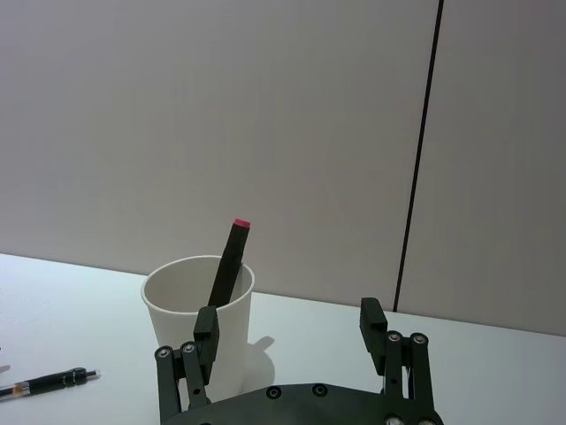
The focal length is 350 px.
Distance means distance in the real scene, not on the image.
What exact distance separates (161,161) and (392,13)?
0.304 metres

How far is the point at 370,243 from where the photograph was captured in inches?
16.13

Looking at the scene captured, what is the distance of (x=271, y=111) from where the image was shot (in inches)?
15.06

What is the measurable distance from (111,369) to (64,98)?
332 millimetres

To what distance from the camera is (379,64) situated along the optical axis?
1.120 ft

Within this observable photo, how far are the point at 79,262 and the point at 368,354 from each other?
0.434 meters

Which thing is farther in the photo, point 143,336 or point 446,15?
point 143,336

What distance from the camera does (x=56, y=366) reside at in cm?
34.6

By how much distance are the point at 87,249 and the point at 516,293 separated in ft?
1.857

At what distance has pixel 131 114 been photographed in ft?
1.391

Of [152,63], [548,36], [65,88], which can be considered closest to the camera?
[548,36]

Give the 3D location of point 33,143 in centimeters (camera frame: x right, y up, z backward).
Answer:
(-33.7, 9.4, -46.9)

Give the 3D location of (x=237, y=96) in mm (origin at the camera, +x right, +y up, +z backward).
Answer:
(-48, 129, -386)

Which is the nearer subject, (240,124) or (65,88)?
(240,124)

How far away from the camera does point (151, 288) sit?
0.289 meters

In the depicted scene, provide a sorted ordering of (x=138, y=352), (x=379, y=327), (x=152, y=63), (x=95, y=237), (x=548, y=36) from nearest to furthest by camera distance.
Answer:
1. (x=379, y=327)
2. (x=548, y=36)
3. (x=138, y=352)
4. (x=152, y=63)
5. (x=95, y=237)

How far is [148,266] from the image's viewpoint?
49.8 centimetres

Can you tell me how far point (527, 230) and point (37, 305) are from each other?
57.8 centimetres

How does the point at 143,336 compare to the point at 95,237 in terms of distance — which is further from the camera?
the point at 95,237

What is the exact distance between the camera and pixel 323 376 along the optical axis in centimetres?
33.8

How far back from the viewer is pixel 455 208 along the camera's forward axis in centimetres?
37.3

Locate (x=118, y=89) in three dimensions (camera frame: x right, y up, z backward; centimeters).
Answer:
(-19.6, 14.8, -41.7)

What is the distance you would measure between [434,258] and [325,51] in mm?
256
